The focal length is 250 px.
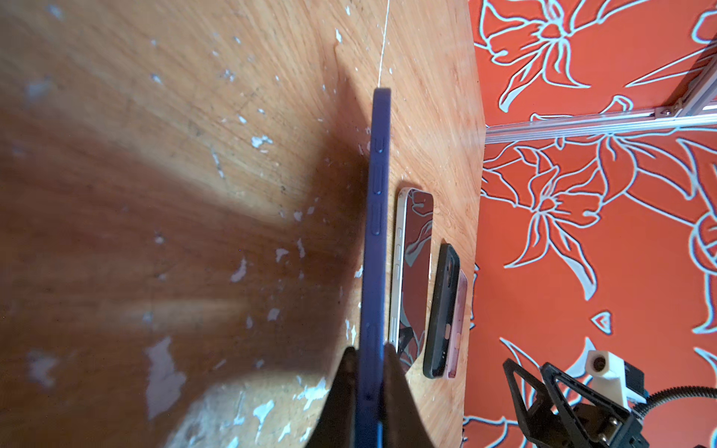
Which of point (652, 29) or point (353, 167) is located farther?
point (652, 29)

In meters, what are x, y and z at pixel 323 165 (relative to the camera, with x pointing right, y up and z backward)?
(-0.019, 0.023, -0.124)

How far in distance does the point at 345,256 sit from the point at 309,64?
9.2 cm

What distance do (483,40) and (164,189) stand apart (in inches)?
24.32

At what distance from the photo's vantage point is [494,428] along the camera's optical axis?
1.891 ft

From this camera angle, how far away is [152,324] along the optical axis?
0.067 m

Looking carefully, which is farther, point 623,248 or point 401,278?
point 623,248

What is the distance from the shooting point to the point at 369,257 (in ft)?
0.286

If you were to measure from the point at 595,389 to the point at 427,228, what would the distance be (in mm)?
326

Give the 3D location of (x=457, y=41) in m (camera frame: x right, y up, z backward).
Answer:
(0.135, 0.234, -0.359)

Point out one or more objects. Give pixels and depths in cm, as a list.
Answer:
- blue case (374, 232): 9.0 cm

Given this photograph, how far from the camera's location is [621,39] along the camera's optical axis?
455 mm

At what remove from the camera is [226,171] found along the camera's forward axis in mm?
83

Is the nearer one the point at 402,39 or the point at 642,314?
the point at 402,39

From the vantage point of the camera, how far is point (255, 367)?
9.5 cm

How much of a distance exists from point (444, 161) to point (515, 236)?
1.498 ft

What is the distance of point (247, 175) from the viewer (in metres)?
0.089

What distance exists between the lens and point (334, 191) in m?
0.132
